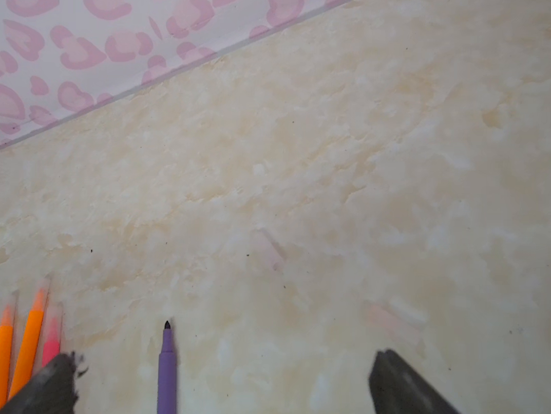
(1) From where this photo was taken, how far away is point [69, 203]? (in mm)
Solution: Approximately 439mm.
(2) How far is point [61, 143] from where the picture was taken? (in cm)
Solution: Roughly 50.7cm.
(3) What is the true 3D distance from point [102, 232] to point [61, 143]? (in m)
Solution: ~0.212m
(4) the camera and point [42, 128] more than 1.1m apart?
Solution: no
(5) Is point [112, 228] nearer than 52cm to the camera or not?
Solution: yes
